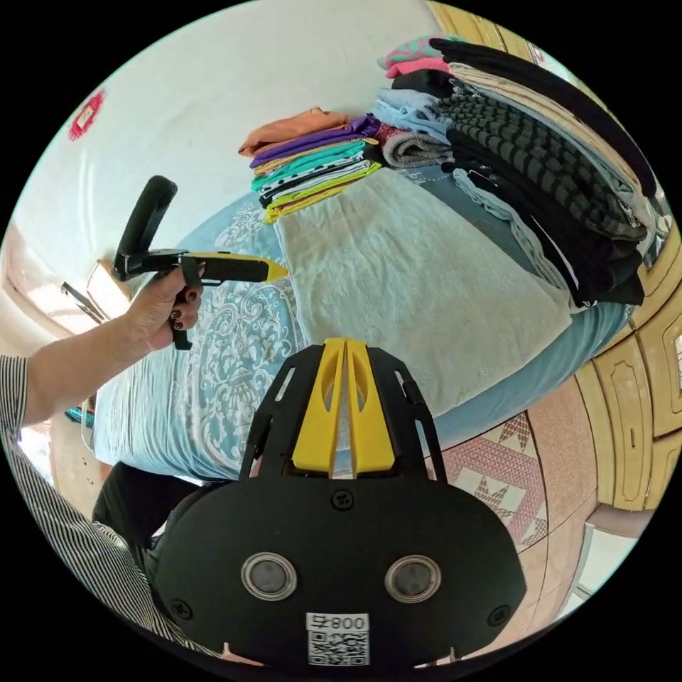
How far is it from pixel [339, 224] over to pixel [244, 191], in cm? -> Looks like 105.6 centimetres.
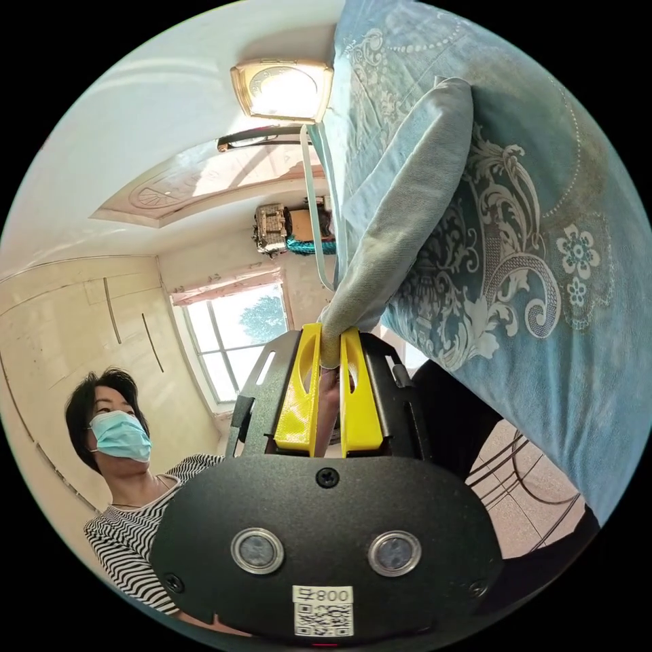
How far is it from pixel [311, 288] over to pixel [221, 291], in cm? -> Looks like 208.1 centimetres.
